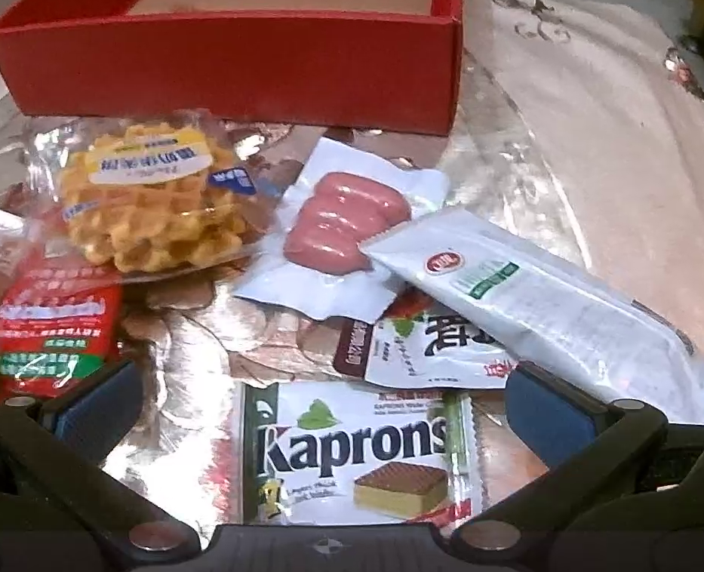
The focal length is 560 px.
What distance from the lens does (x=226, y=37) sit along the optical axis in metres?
0.249

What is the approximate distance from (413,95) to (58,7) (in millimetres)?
263

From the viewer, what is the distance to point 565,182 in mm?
260

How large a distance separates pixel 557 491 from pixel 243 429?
0.138 meters

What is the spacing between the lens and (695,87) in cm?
30.4

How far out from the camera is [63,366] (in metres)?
0.177

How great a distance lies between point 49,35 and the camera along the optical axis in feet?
0.853

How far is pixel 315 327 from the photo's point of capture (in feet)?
0.735

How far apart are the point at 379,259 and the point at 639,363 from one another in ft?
0.321

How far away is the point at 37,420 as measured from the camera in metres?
0.086

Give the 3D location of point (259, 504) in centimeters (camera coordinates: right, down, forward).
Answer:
(-2.9, 7.2, 17.2)

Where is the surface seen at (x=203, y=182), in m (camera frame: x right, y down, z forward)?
(-0.061, -0.042, 0.223)

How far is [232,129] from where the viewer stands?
0.958 ft

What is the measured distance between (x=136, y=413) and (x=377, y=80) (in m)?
0.199

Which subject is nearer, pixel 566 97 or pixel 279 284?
pixel 279 284

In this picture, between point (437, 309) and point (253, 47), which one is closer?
point (437, 309)

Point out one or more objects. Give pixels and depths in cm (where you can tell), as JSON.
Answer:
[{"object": "open red box", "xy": [247, 31], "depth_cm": 24.5}, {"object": "sausage packet", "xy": [345, 227]}, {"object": "long white pouch", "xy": [526, 295], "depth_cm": 18.7}, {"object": "waffle packet", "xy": [156, 204], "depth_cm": 20.9}]

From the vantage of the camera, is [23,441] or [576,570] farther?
[23,441]
